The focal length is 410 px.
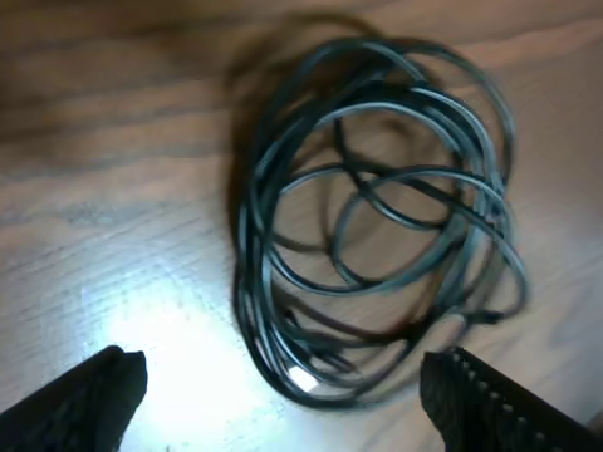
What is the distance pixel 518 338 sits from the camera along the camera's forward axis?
0.302m

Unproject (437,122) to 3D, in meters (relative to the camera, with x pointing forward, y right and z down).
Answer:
(0.185, 0.061, -0.046)

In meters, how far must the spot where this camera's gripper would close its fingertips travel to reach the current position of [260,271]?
0.074

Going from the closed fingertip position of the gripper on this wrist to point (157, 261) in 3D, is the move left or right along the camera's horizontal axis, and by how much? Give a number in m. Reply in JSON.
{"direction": "left", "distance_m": 0.053}

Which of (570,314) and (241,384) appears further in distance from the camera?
(570,314)

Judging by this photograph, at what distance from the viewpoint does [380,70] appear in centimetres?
17.1

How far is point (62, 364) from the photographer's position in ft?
0.506

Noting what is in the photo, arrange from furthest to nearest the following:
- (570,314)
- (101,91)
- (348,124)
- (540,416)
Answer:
(570,314) > (348,124) > (101,91) > (540,416)

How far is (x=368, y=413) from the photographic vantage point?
24.7 centimetres

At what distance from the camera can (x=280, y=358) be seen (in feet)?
0.596

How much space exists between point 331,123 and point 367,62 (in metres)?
0.030

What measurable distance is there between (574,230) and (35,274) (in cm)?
33.2

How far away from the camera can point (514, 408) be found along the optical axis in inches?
2.74

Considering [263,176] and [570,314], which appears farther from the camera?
[570,314]

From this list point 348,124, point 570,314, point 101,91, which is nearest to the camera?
point 101,91

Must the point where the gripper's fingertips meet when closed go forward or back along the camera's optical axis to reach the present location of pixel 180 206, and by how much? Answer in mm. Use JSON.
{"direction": "forward", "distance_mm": 65}

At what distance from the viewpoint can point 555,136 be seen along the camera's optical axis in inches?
10.24

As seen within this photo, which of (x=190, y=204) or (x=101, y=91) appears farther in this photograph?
(x=190, y=204)

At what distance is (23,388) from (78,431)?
10.7 centimetres

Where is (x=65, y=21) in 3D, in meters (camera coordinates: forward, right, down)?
(0.127, -0.076, -0.066)

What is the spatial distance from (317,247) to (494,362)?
186mm

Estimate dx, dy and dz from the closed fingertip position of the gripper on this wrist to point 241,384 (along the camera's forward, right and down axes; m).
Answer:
(0.102, -0.024, 0.043)

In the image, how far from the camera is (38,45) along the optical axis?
0.410ft

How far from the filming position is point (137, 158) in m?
0.148

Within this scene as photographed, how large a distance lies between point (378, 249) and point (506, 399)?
144 millimetres

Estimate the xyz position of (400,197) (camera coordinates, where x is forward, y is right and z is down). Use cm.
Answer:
(21.3, 5.1, -1.5)

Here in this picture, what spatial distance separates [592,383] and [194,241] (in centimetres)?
40.1
